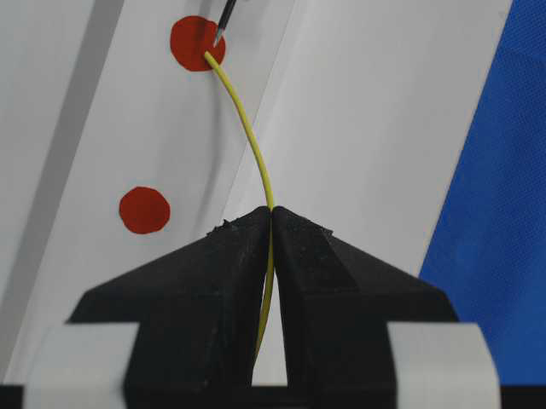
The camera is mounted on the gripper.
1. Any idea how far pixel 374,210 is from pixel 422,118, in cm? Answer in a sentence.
The vector from pixel 374,210 to pixel 422,118 has a length of 4.4 cm.
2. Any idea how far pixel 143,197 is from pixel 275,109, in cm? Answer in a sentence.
The vector from pixel 143,197 to pixel 275,109 has a length of 6.6 cm.
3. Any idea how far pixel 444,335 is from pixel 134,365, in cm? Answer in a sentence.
The vector from pixel 444,335 to pixel 134,365 has a length of 3.9 cm.
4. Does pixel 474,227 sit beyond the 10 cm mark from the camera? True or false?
true
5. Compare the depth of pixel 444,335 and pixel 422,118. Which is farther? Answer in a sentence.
Between pixel 444,335 and pixel 422,118, the object deeper in the scene is pixel 422,118.
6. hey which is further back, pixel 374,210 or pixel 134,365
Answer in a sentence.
Depth comparison of pixel 374,210 and pixel 134,365: the farther is pixel 374,210.
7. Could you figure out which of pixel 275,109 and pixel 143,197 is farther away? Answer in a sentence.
Comparing pixel 143,197 and pixel 275,109, the more distant object is pixel 275,109.
